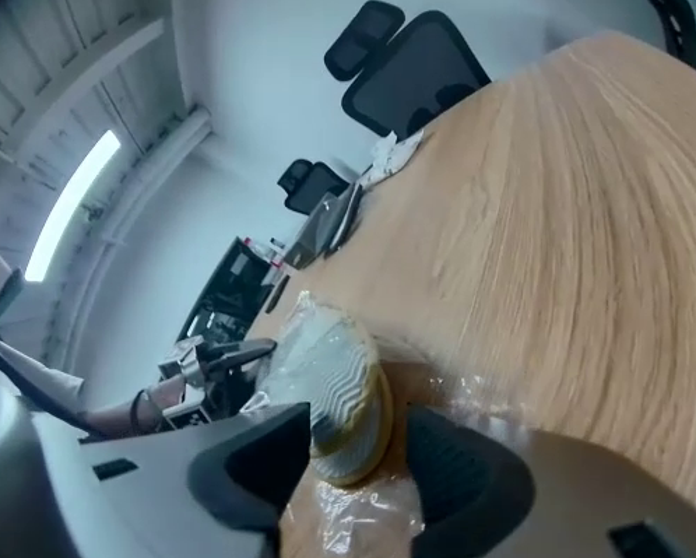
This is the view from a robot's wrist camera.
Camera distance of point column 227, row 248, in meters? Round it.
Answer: 2.54
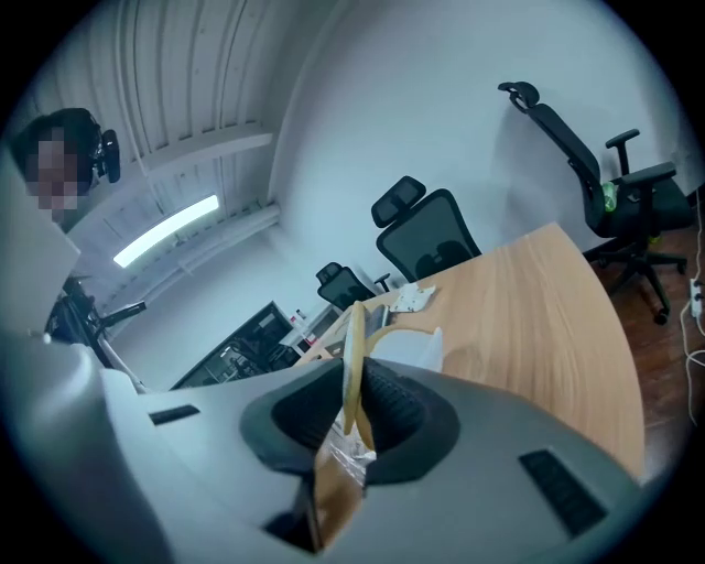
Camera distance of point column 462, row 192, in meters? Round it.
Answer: 0.99
